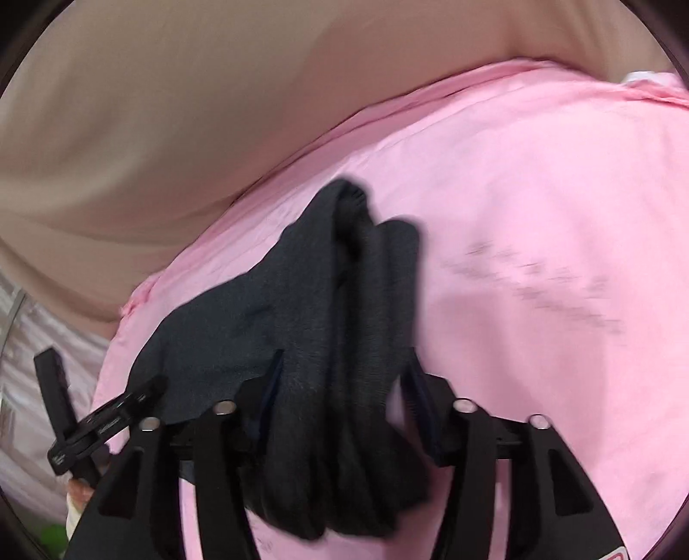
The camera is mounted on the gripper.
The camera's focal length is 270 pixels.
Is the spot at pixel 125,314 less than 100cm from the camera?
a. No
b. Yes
b
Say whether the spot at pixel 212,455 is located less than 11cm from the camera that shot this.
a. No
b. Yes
b
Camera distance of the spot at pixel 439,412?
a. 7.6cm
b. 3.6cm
a
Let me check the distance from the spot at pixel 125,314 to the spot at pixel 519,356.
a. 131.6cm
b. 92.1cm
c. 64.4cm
b
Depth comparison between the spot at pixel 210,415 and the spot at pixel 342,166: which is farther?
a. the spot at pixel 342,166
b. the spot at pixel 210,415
a
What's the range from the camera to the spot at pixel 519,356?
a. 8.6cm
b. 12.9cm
b
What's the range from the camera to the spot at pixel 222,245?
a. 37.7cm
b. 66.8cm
a
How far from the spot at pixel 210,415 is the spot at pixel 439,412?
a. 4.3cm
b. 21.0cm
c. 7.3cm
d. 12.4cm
c
